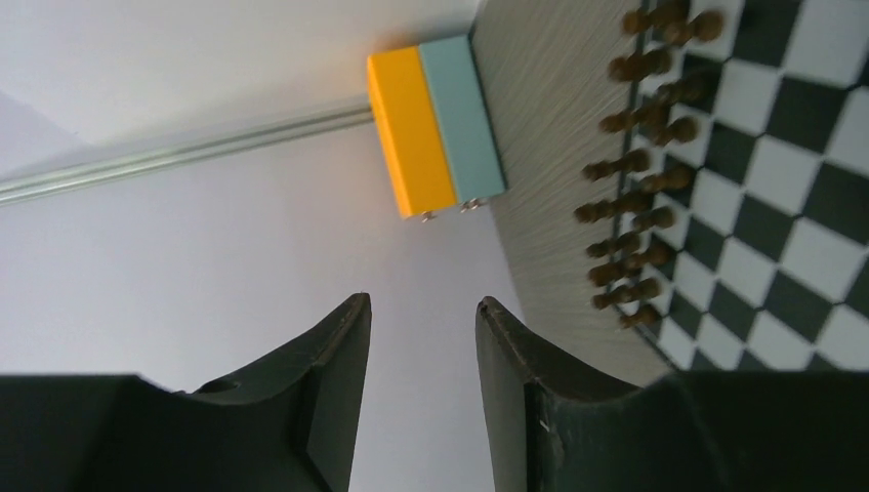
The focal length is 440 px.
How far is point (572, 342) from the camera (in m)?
0.572
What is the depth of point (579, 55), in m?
0.388
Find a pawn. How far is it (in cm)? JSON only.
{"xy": [674, 179], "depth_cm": 28.1}
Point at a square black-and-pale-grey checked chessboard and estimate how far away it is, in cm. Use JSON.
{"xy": [761, 304], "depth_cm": 25.3}
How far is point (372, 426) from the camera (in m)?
0.774
